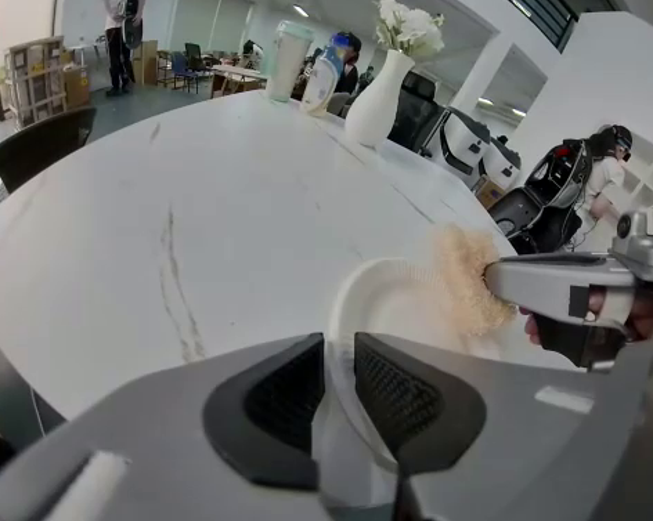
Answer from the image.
### Estimate how far from the lens the plate at (383, 293) is.
156 millimetres.

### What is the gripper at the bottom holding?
It is holding the rim of a white plate between its black jaws.

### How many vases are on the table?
There is one vase on the table.

### What's the distance from my viewpoint to the spot at pixel (440, 130)?
1706 millimetres.

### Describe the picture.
A gripper holds a white plate over a round white marbled table while another hand-held gripper presses a fluffy beige item against it, with a flower vase, a bottle and people in a large room behind.

